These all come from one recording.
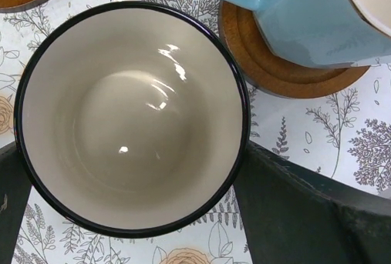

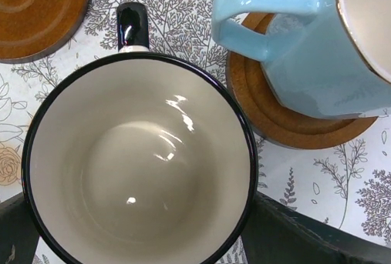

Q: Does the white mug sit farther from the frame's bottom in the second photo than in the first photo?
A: no
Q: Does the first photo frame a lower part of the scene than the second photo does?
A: yes
